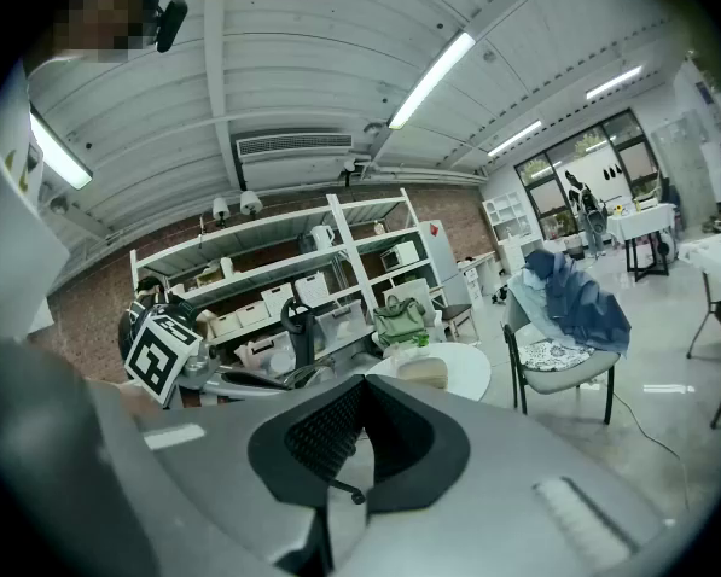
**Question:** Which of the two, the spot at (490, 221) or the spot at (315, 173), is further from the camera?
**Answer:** spot at (490, 221)

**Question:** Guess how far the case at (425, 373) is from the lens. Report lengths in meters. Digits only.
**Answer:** 0.52

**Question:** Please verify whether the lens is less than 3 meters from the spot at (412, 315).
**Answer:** Yes

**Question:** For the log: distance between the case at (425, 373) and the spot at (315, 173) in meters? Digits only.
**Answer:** 2.48

